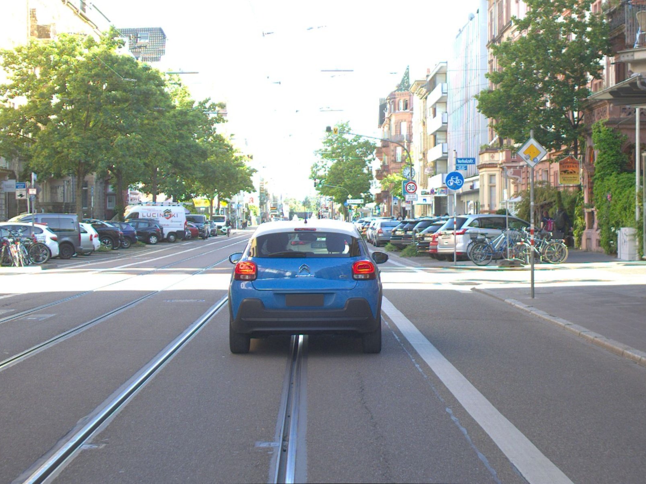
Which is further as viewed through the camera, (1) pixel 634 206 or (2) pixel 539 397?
(1) pixel 634 206

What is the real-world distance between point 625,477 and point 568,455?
0.83 m

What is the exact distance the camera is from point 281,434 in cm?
974

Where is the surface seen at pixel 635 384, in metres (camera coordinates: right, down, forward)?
(2.96, 1.34, 13.10)

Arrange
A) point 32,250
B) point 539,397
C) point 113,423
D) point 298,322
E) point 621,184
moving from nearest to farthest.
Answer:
point 113,423, point 539,397, point 298,322, point 32,250, point 621,184

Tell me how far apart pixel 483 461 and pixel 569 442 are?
1.08 m

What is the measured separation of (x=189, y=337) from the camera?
17672mm

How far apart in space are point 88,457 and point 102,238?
163 feet

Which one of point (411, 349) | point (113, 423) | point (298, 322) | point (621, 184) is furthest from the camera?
point (621, 184)

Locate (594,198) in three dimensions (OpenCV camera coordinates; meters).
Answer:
(10.54, -1.68, 53.65)

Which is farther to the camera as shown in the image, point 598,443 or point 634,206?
point 634,206

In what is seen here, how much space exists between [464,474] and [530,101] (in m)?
45.5

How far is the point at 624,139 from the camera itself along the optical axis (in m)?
48.3

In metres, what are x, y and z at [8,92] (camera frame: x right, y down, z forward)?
(-16.41, -7.79, 72.41)

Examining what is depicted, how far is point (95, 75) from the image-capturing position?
195 feet

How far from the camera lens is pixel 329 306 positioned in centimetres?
1449

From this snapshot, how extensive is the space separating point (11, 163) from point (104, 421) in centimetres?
6358

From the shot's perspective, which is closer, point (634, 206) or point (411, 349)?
point (411, 349)

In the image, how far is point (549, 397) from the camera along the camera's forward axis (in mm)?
11948

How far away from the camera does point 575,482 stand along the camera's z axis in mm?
8142

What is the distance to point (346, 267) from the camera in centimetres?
1467

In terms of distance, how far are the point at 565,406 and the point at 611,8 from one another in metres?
51.1

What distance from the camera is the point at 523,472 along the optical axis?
8369 millimetres
